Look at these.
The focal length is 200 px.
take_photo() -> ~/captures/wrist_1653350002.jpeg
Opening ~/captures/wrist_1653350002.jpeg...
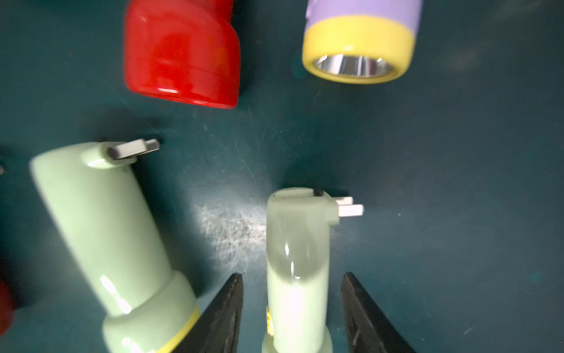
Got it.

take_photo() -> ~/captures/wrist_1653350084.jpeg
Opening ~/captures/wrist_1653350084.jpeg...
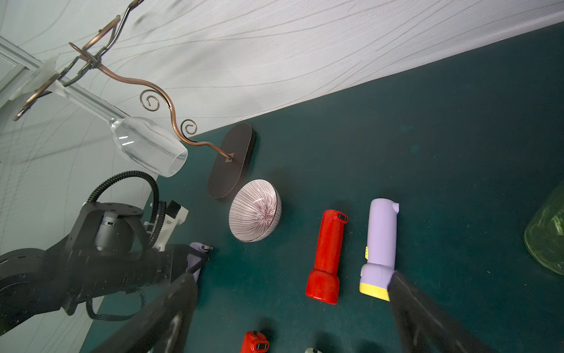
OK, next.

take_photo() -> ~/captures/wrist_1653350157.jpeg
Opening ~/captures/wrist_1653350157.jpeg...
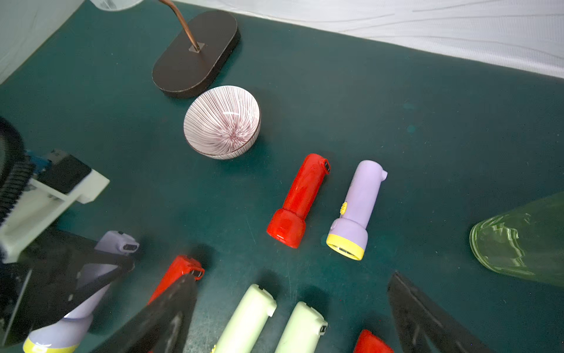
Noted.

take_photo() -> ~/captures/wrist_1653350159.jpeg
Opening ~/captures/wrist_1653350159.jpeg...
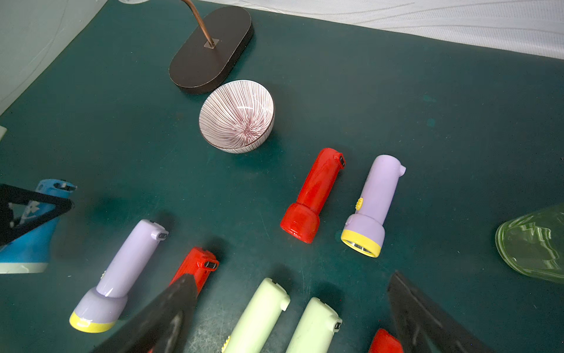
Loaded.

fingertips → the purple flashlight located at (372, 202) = 19 centimetres
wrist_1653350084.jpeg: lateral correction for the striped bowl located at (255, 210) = left
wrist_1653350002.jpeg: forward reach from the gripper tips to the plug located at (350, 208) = 4 centimetres
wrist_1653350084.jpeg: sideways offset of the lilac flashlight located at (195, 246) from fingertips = 20 centimetres left
